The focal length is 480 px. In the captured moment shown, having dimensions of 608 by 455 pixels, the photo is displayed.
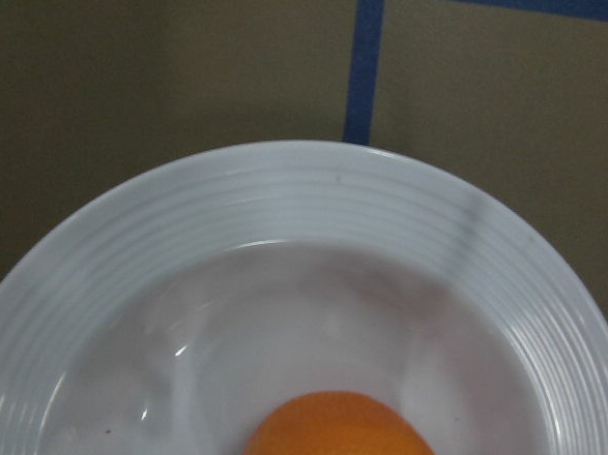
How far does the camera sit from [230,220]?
0.465ft

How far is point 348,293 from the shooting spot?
16.0 cm

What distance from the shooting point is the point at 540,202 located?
182mm

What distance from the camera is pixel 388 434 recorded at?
0.15 metres

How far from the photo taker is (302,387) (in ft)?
0.55

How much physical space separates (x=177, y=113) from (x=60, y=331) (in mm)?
83

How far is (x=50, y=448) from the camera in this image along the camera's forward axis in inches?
5.59

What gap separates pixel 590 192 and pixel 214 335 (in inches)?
5.86

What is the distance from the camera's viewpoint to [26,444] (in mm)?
139

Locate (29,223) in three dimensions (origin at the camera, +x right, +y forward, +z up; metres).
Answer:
(-0.097, 0.169, 0.001)

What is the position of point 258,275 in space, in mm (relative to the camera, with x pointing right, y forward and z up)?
(-15, 153, -15)

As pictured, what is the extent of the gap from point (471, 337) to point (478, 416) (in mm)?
30

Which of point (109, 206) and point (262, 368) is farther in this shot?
point (262, 368)

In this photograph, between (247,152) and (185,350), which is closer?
(247,152)

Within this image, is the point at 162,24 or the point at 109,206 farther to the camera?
the point at 162,24

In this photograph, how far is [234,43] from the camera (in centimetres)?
17.3

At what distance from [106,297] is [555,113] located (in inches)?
6.69

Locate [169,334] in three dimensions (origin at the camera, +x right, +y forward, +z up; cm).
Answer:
(-4.4, 15.5, -3.5)

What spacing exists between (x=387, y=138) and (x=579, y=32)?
83 mm

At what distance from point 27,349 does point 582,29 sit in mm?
219

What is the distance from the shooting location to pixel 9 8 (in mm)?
167
